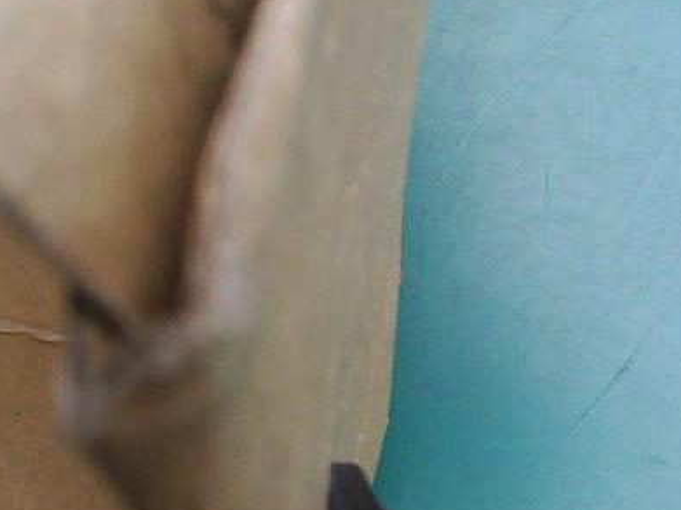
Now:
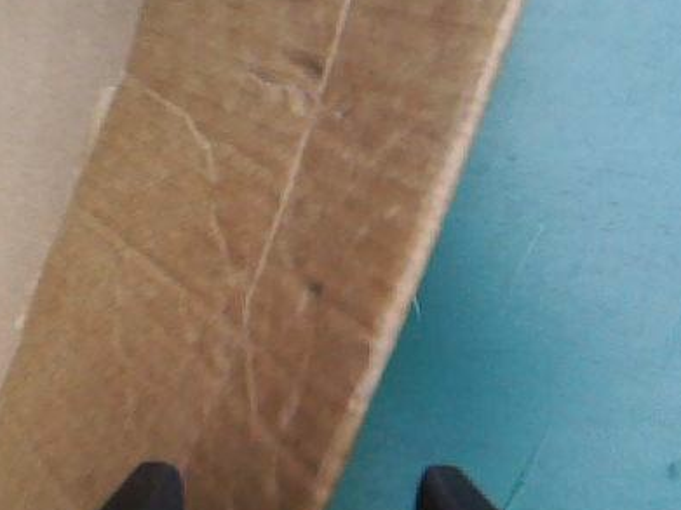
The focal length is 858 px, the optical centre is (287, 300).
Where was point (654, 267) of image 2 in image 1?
out of view
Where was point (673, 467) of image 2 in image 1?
out of view
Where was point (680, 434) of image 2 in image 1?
out of view
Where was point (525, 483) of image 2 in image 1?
[632, 366]
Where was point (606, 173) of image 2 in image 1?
out of view
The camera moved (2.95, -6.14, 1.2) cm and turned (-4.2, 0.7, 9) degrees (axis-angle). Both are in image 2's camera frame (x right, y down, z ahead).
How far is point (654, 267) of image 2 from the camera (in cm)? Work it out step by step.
Match in image 1: out of view, so can't triangulate
Depth by eye ≈ 21.5 cm
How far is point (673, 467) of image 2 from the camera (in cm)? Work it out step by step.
Match in image 1: out of view, so can't triangulate
Depth by eye ≈ 21.8 cm
